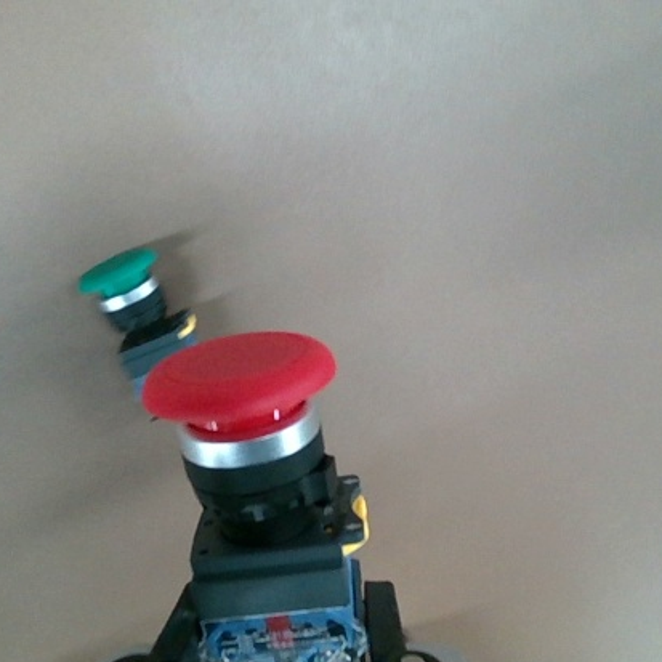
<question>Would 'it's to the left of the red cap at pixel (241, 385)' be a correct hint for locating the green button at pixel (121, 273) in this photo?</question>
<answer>yes</answer>
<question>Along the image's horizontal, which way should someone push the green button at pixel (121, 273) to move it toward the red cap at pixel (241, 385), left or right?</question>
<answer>right</answer>
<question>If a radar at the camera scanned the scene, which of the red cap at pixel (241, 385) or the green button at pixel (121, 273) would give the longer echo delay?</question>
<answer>the green button</answer>
